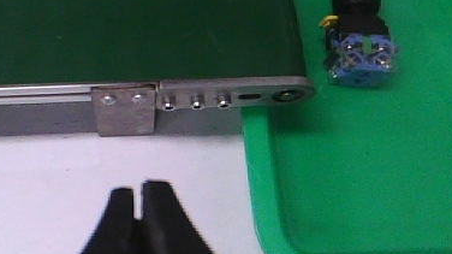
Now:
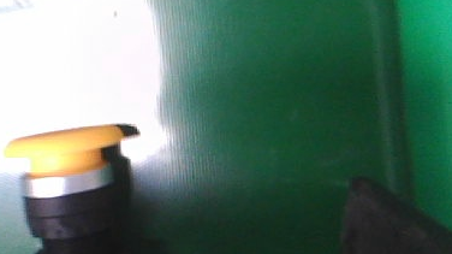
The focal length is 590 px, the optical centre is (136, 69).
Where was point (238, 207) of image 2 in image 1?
out of view
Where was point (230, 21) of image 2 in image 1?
out of view
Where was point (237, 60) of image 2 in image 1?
out of view
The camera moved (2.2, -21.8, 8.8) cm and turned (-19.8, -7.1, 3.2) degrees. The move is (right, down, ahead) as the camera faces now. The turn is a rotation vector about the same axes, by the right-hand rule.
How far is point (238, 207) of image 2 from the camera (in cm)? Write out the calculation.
Match in image 1: out of view, so can't triangulate
Depth: about 19.9 cm
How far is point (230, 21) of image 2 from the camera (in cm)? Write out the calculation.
Match in image 1: out of view, so can't triangulate
Depth: about 20.4 cm
